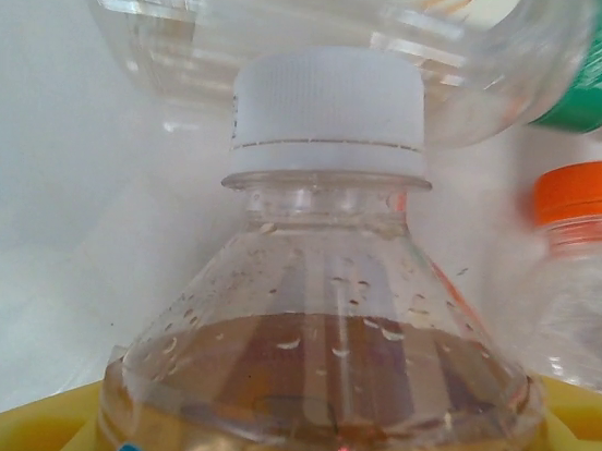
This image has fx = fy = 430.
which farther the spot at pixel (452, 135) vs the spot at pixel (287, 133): The spot at pixel (452, 135).
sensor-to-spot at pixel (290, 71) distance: 7.6 centimeters.
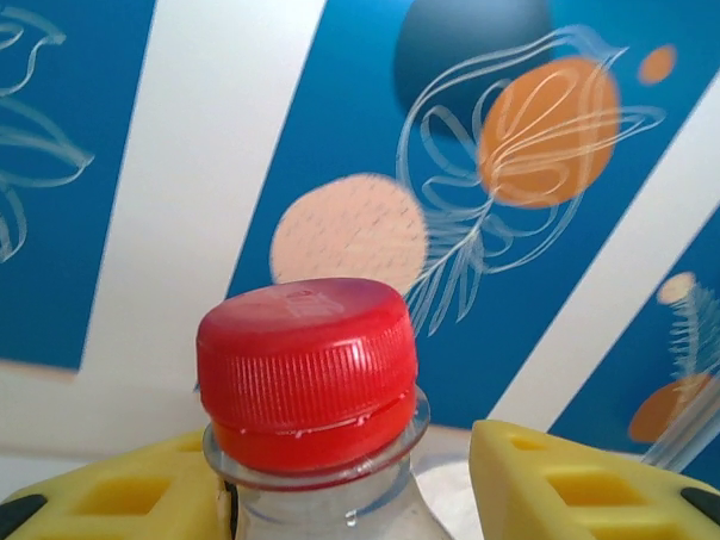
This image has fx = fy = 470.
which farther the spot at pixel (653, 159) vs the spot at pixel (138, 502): The spot at pixel (653, 159).
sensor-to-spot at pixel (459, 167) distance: 48.8 centimeters.
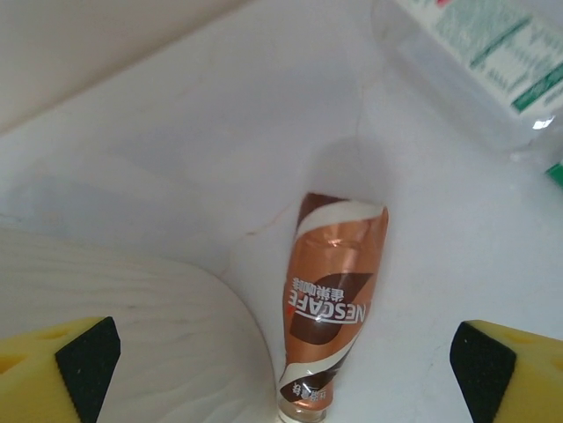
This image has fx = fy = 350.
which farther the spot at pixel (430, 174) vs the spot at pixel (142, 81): The spot at pixel (142, 81).
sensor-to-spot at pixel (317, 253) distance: 20.8 centimeters.
